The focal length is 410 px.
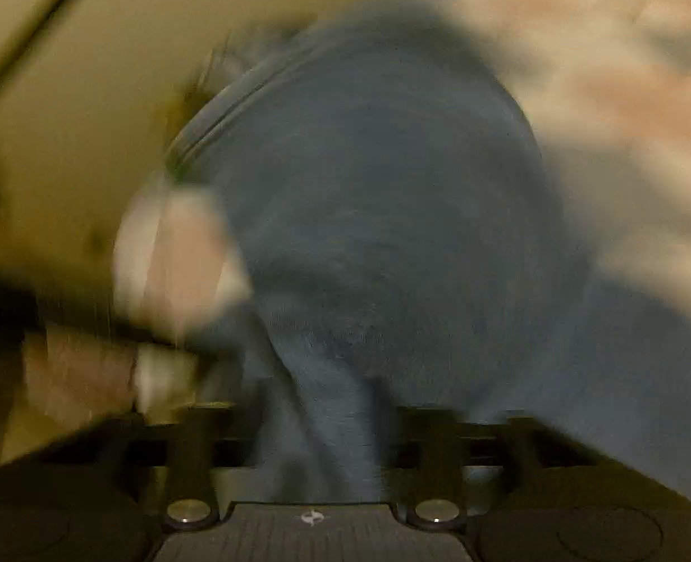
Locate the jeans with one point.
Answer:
(374, 204)

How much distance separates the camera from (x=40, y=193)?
1273mm

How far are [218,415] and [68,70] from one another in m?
1.635

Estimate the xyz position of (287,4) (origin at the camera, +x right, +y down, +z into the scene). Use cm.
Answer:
(-21.4, -114.3, 144.9)

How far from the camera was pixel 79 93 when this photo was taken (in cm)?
120.4

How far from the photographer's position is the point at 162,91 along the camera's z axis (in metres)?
1.375

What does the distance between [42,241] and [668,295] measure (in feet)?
5.942

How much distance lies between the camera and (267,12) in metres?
1.428

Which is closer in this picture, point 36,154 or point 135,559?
point 135,559

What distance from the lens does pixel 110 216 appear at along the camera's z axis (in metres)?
1.473

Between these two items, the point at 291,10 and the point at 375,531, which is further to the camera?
the point at 291,10

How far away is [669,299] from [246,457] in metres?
0.200

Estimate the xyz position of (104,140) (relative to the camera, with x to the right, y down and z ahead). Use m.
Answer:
(-0.899, -0.545, 1.338)

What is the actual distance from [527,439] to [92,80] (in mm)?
1670

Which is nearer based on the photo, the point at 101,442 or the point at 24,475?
the point at 24,475

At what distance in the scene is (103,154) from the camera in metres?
1.355

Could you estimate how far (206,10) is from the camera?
130.8 centimetres

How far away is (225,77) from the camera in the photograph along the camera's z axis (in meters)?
0.508
